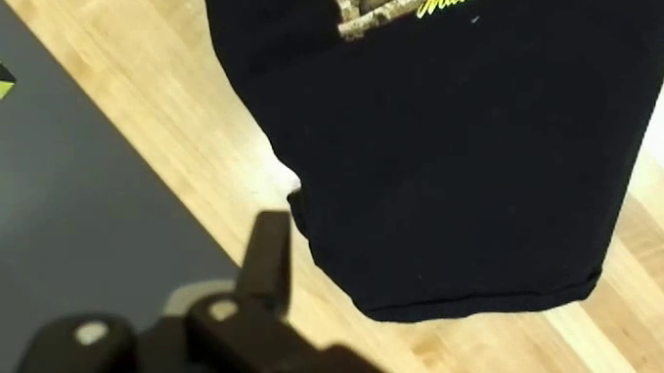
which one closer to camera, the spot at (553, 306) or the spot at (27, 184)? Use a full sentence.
Of the spot at (553, 306) and the spot at (27, 184), nearest the camera position is the spot at (553, 306).
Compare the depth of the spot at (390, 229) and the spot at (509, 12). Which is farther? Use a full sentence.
Seen from the camera, of the spot at (390, 229) and the spot at (509, 12) the further one is the spot at (390, 229).
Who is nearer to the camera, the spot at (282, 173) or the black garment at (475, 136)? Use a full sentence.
Comparing the spot at (282, 173) and the black garment at (475, 136), the smaller distance from the camera belongs to the black garment at (475, 136).
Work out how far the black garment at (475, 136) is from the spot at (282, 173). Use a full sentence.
A straight line from the black garment at (475, 136) to the spot at (282, 173) would be 15.6 cm long.
